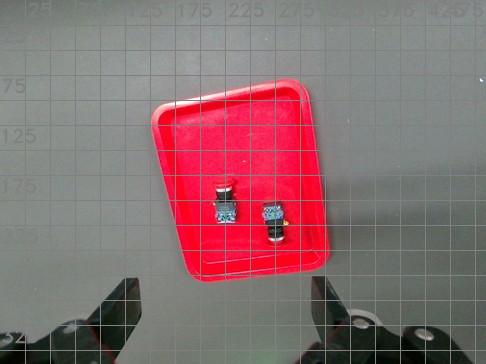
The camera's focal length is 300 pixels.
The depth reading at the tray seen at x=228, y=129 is 50.7 centimetres.
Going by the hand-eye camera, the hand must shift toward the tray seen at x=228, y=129 up.
